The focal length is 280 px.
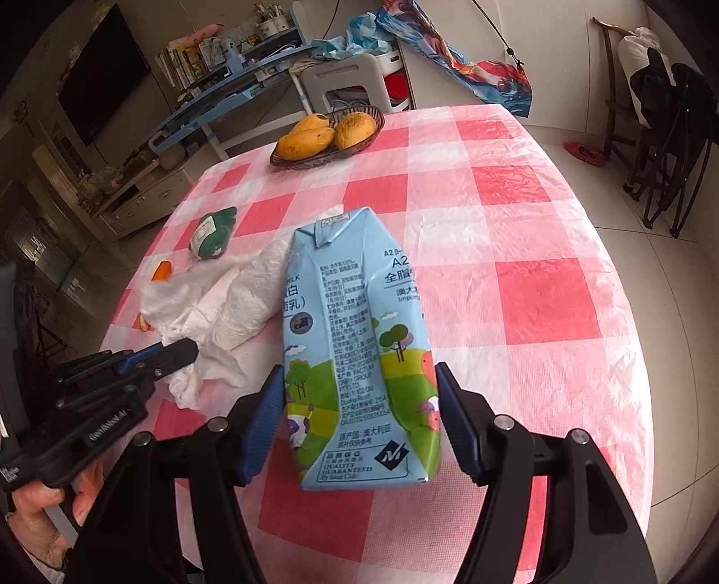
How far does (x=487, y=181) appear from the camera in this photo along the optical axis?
188mm

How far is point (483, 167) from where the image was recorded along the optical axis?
201 millimetres

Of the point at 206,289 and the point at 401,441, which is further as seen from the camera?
the point at 206,289

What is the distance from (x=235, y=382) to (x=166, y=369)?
4.8 centimetres

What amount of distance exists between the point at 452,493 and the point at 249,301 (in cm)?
14.5

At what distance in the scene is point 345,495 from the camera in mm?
102

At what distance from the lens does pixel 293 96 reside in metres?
1.078

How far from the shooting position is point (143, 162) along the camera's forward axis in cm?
114.0

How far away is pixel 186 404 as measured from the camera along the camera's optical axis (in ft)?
0.499

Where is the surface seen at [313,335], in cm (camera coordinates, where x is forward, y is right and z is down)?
(11.1, -1.8, 1.4)

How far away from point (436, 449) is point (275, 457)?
0.286 feet

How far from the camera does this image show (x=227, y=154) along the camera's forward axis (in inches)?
52.35

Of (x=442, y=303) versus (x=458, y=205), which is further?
(x=458, y=205)

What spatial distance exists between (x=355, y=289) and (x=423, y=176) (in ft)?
0.499

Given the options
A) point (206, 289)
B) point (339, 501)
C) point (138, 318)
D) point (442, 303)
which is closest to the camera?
point (339, 501)

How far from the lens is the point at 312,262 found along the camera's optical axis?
0.418 ft

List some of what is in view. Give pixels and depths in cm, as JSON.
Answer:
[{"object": "light blue milk carton", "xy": [355, 351], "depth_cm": 10.3}, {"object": "bag", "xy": [225, 306], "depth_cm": 16.1}]

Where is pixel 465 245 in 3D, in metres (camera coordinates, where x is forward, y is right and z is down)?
(0.161, 0.066, -0.035)
